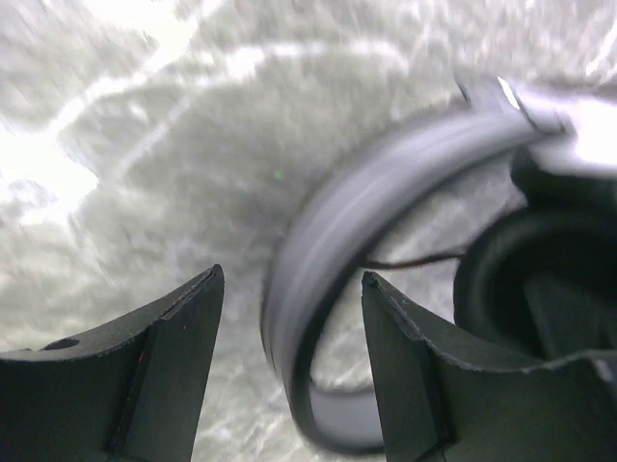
Question: Of the spot at <560, 18> and the spot at <206, 74>, which has the smaller depth? Reply in plain English.
Answer: Between the spot at <560, 18> and the spot at <206, 74>, the one more in the foreground is the spot at <206, 74>.

Question: The spot at <279, 60>: less than 10 cm from camera?
Answer: Nope.

Question: At what distance from the camera does the spot at <537, 333> appear in cm? Reply in plain English.
Answer: The distance between the camera and the spot at <537, 333> comes out to 17 cm.

Question: Find the real distance, not the image one, between the spot at <86, 71> and the spot at <279, 60>. I need it in cm. Reply in plain English.
Answer: Straight-line distance, the spot at <86, 71> to the spot at <279, 60>: 9 cm.

Question: The spot at <86, 71> is less than 8 cm from camera, true?
Answer: Nope.

Question: Depth-wise, how much farther is the spot at <454, 251> than the spot at <40, 277> in cm? Reply in plain English.
Answer: Taking the spot at <40, 277> as the reference, the spot at <454, 251> is farther away by 9 cm.

Question: What is the Euclidean distance between the spot at <537, 333> and the spot at <560, 18> in cm? Reply in plain English.
Answer: In the real scene, the spot at <537, 333> and the spot at <560, 18> are separated by 20 cm, point to point.

